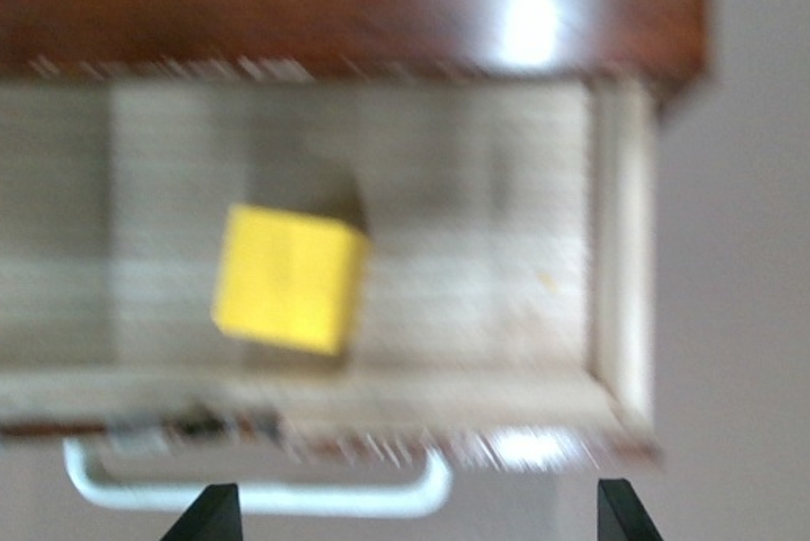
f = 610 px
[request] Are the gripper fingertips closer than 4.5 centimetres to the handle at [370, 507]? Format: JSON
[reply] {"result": false}
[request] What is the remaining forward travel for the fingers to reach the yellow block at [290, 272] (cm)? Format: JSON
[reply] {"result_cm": 8.3}
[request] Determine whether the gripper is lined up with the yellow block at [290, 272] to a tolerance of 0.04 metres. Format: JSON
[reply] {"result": false}
